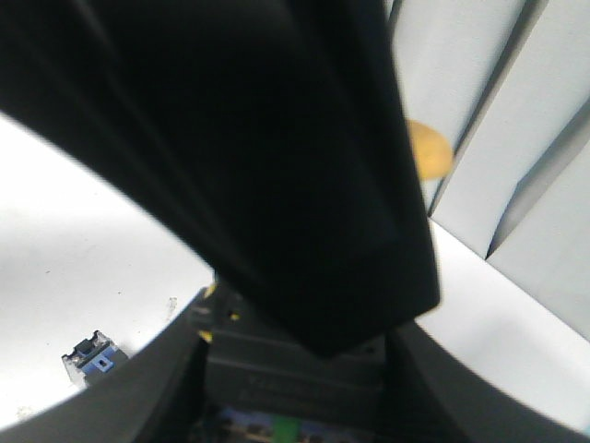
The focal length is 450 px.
* **estimated 3D distance, point (402, 252) to point (417, 238):** 3 mm
* **straight-line distance point (393, 427) to point (258, 401):** 25 mm
* **point (430, 399) z-depth:** 68 mm
* **distant one of point (258, 401), point (508, 58):** point (508, 58)
